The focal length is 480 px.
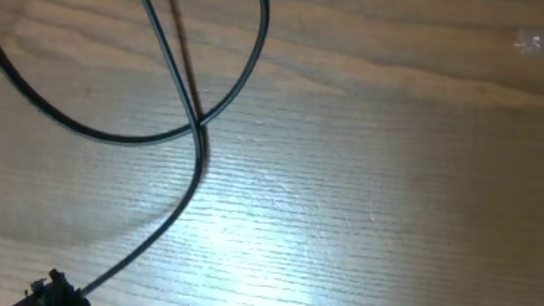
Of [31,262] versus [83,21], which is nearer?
[83,21]

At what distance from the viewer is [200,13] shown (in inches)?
11.33

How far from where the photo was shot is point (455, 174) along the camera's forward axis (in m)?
0.298

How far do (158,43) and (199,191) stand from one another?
10.0 centimetres

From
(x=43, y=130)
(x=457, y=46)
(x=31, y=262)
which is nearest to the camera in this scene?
(x=457, y=46)

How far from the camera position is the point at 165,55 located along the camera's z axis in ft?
0.936

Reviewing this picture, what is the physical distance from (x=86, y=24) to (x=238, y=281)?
198 mm

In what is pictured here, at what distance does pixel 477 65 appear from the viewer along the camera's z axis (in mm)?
276

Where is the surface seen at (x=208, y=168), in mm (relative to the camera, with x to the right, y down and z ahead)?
(-41, 10, 318)

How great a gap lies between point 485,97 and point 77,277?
0.306 metres

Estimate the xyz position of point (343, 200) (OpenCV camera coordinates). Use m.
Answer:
(0.047, 0.031, 0.313)

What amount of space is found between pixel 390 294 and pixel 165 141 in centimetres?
18.4

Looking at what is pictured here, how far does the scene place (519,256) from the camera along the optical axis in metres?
0.309

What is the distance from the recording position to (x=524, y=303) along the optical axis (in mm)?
319

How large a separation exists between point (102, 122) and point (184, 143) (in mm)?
55

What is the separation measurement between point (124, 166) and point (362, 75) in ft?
0.549

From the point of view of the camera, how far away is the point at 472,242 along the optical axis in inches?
12.21

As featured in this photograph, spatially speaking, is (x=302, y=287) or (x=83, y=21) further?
(x=302, y=287)

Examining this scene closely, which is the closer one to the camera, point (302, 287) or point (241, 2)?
point (241, 2)

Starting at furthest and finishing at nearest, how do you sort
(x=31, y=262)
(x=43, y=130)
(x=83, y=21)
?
(x=31, y=262) → (x=43, y=130) → (x=83, y=21)

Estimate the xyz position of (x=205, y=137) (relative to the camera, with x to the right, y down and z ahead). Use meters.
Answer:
(-0.042, -0.010, 0.312)

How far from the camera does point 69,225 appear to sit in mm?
344

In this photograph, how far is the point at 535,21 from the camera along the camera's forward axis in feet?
0.866
